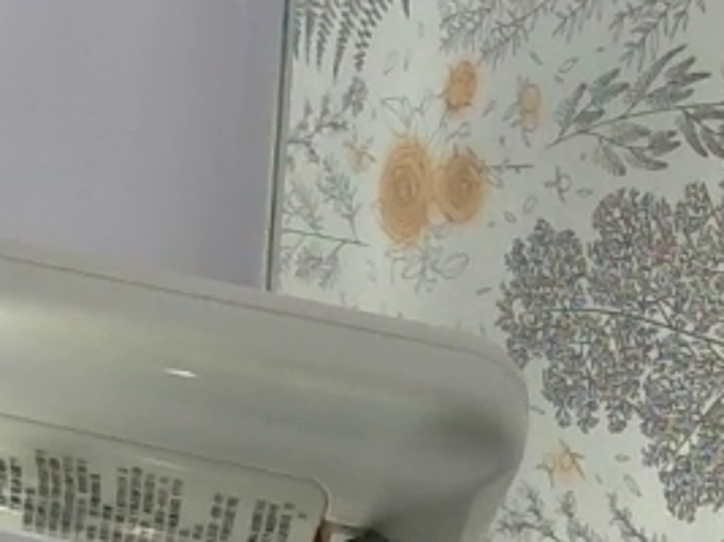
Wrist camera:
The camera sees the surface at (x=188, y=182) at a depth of 28 inches.
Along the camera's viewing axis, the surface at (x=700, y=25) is 15 inches out.
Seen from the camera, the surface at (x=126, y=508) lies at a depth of 6 inches.
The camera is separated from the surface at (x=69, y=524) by 6 inches.
